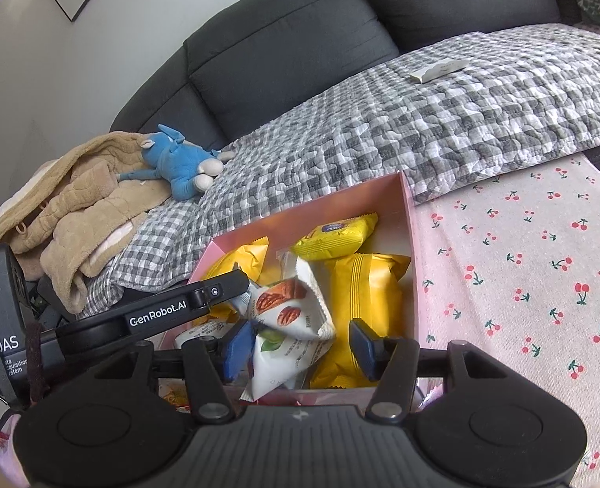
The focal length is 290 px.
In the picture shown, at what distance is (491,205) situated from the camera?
22.4 centimetres

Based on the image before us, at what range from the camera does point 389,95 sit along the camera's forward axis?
35.3 centimetres

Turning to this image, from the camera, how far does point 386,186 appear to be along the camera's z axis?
26.4 cm

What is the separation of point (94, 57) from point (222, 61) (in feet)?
2.717

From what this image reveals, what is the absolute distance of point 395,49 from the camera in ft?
2.022

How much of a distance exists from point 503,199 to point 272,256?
253mm

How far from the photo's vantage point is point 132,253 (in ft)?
1.783

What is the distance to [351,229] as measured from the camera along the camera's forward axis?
0.753 feet

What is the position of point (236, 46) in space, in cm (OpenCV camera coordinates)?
(-18.0, -57.1, 69.0)

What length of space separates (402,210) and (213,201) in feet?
1.024

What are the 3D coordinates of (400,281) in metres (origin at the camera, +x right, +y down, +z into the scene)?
(0.079, 0.029, 0.220)

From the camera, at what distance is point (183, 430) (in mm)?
46

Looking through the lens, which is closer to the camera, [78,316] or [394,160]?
[394,160]

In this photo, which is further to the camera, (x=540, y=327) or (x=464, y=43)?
(x=464, y=43)

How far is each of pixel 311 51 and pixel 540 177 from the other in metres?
0.643

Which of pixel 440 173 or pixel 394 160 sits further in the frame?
pixel 394 160

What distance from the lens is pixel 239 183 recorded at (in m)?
0.442

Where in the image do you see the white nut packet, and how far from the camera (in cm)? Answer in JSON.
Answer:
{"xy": [286, 323], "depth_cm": 13.7}
